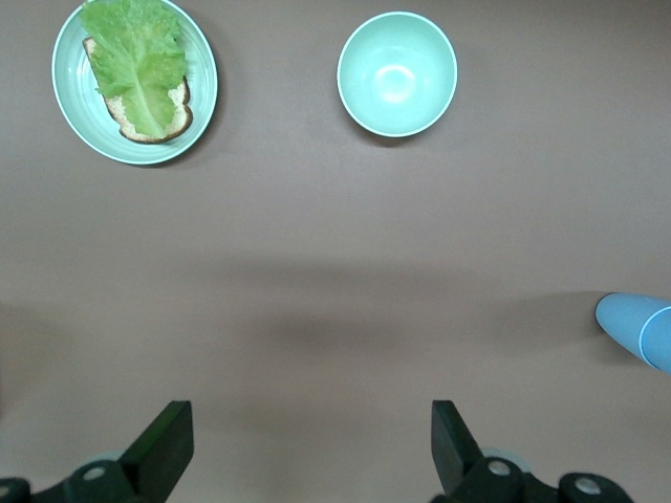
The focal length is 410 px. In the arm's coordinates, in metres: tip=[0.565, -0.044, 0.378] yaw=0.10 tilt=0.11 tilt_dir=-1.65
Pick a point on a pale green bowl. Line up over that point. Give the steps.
Pale green bowl: pixel (396, 65)
Spot straight below the gripper: (336, 246)
Error right in the picture ≈ 0.077 m
Error up in the picture ≈ 0.223 m
Picture right, in the arm's axes = (cos(yaw), sin(yaw)) = (cos(0.10), sin(0.10)) = (0.995, 0.100)
Picture up, in the arm's axes = (-sin(yaw), cos(yaw)) = (-0.100, 0.995)
Move = error right × picture right + error up × picture up = 0.077 × (0.995, 0.100) + 0.223 × (-0.100, 0.995) = (0.054, 0.230) m
Goal = tip + move = (0.565, -0.044) + (0.054, 0.230) = (0.619, 0.186) m
Distance to move = √(0.054² + 0.230²) = 0.236 m
Lined up before moving (within 0.02 m)? 0.236 ≥ 0.02, so no
